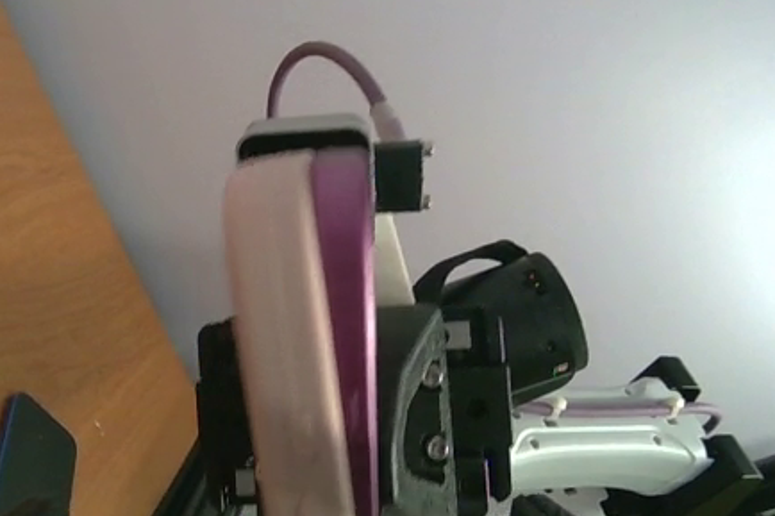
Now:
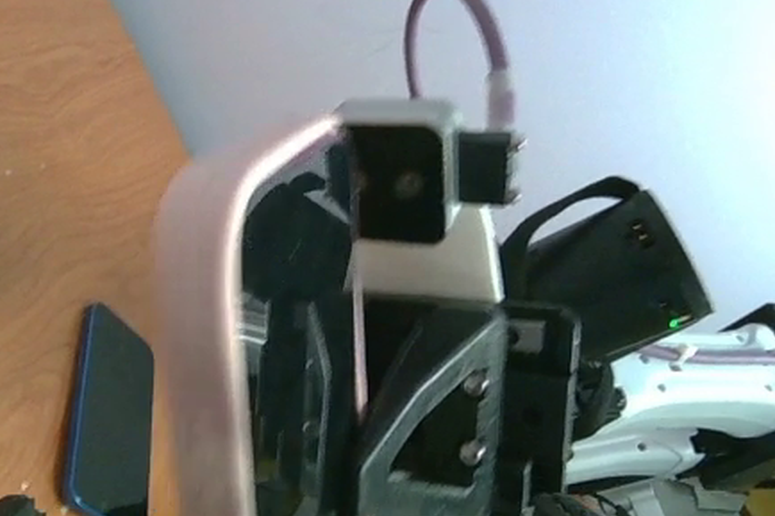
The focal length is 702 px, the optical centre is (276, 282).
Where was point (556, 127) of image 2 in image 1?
[470, 232]
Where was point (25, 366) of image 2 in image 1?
out of view
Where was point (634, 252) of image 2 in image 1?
moved
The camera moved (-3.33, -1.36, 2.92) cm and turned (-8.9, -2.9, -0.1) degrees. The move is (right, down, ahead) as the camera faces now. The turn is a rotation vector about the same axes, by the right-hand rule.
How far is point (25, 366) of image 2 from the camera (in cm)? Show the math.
Same point in image 1: out of view, so can't triangulate
Depth by eye ≈ 39.3 cm
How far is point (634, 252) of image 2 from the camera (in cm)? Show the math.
Same point in image 1: it moved, so can't triangulate
Depth by eye ≈ 27.6 cm
